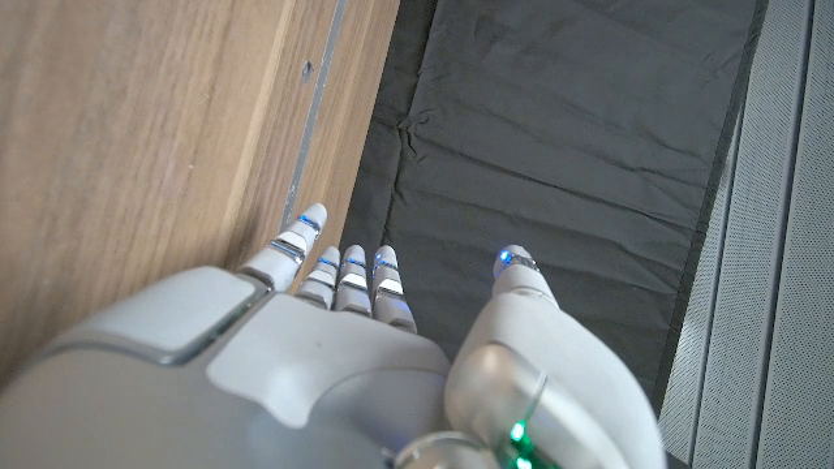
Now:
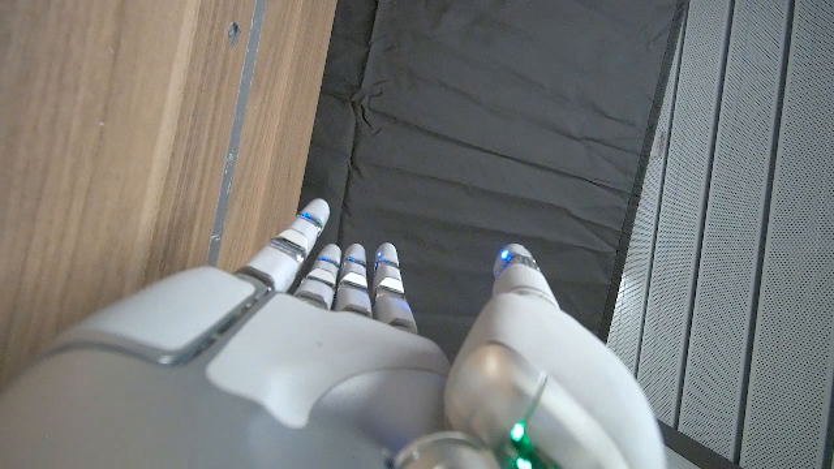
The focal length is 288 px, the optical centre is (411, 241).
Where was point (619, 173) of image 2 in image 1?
[681, 208]
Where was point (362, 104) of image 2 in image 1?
[409, 131]
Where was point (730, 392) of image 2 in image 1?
out of view
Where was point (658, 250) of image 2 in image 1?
[722, 292]
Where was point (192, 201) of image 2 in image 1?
[257, 233]
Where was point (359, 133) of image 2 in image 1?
[403, 159]
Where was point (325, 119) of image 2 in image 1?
[372, 145]
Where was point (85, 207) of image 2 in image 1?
[168, 248]
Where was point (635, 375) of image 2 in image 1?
[693, 434]
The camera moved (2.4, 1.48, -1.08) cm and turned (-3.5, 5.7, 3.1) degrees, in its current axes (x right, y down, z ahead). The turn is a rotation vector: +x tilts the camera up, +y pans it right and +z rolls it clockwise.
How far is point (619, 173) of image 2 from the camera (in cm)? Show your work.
Same point in image 1: (681, 208)
Lens distortion: small
Corrected for the turn = (681, 208) rotated by (3.5, -5.7, -3.1) degrees = (631, 181)
Parallax in x = 631 - 619 = 12 px
Pixels from centre = 631 - 411 = 220 px
Depth = (focal length * move right - pixels from centre * move ahead) / parallax = (288 * 2.4 - 220 * (-1.08)) / 12 = (691.2 - (-237.6)) / 12 = 928.8 / 12 = 77.4 cm
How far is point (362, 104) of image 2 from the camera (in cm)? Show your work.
Same point in image 1: (409, 131)
Lens distortion: small, but non-square pixels can throw off triangulation
Depth by eye: about 61.1 cm
